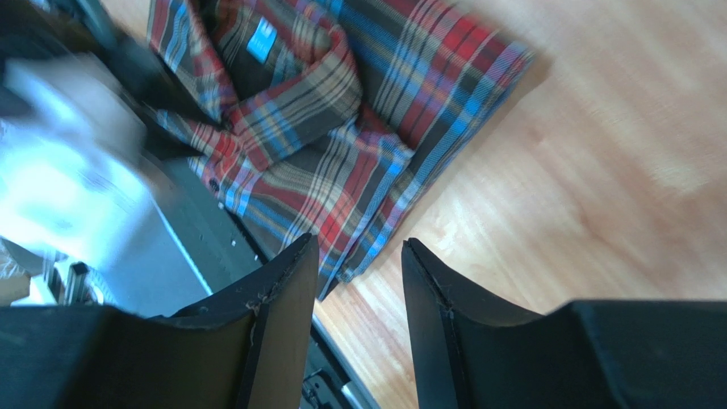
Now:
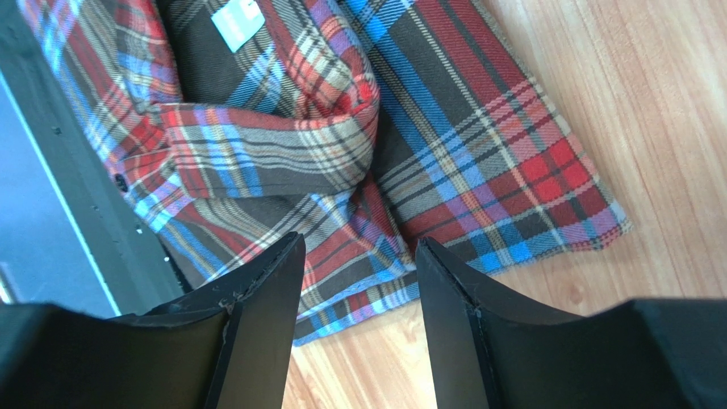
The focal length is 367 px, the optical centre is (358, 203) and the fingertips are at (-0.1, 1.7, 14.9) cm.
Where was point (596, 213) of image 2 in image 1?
[503, 53]
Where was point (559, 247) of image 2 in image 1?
[494, 88]
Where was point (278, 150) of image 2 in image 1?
[300, 102]
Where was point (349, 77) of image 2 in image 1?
[326, 34]
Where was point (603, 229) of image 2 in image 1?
[511, 60]
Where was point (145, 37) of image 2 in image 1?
[212, 73]
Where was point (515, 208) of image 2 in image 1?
[455, 73]
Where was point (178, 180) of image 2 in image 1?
[248, 163]
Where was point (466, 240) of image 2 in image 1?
[439, 120]
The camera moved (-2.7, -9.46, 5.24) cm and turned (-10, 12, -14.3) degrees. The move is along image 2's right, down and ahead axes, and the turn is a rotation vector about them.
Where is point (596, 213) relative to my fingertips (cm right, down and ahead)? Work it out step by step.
Same point in image 1: (503, 53)
Lens distortion: small
Without the rotation = (503, 53) rotated by (10, -12, 14.3) degrees = (468, 19)
Disparity in y = 19 - 213 = -194 px
Pixels from centre = 19 - 203 = -184 px
Depth = (focal length · move down - pixels from centre · move ahead) / disparity = (367 · (-9.46) - (-184) · 5.24) / (-194) = (-3471.82 - (-964.16)) / (-194) = -2507.66 / (-194) = 12.9 cm
Right of the camera = (x - centre x) · depth / focal length = (596 - 358) · 12.9 / 367 = 8.4 cm
Down from the camera = (y - centre y) · depth / focal length = (213 - 203) · 12.9 / 367 = 0.4 cm
Offset = (right, down, depth) - fingertips = (8.4, 0.4, 12.9) - (-0.1, 1.7, 14.9) = (8.5, -1.3, -2.0) cm
Between the fingers? no
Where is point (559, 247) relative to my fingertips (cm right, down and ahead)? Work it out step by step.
Same point in image 1: (494, 88)
Lens distortion: small
Without the rotation = (494, 88) rotated by (10, -12, 14.3) degrees = (450, 52)
Disparity in y = 52 - 247 = -195 px
Pixels from centre = 52 - 203 = -151 px
Depth = (focal length · move down - pixels from centre · move ahead) / disparity = (367 · (-9.46) - (-151) · 5.24) / (-195) = (-3471.82 - (-791.24)) / (-195) = -2680.58 / (-195) = 13.7 cm
Right of the camera = (x - centre x) · depth / focal length = (559 - 358) · 13.7 / 367 = 7.5 cm
Down from the camera = (y - centre y) · depth / focal length = (247 - 203) · 13.7 / 367 = 1.6 cm
Offset = (right, down, depth) - fingertips = (7.5, 1.6, 13.7) - (-0.1, 1.7, 14.9) = (7.6, -0.1, -1.2) cm
Between the fingers? no
